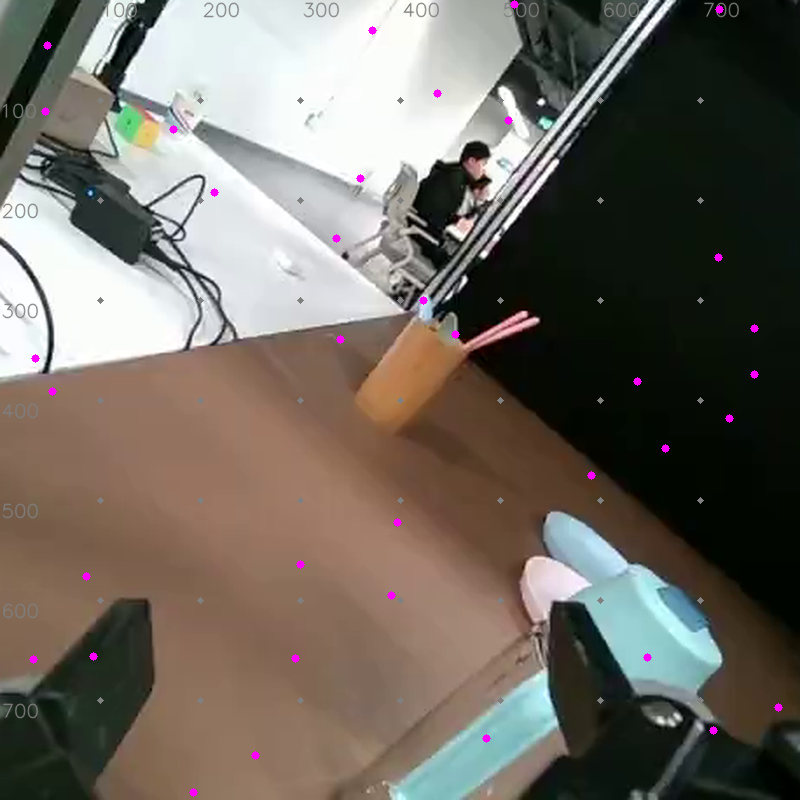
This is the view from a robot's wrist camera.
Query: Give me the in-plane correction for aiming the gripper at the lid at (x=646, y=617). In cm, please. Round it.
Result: right 11 centimetres / down 6 centimetres
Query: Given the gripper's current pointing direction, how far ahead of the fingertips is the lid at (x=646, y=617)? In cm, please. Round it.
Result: 12 centimetres
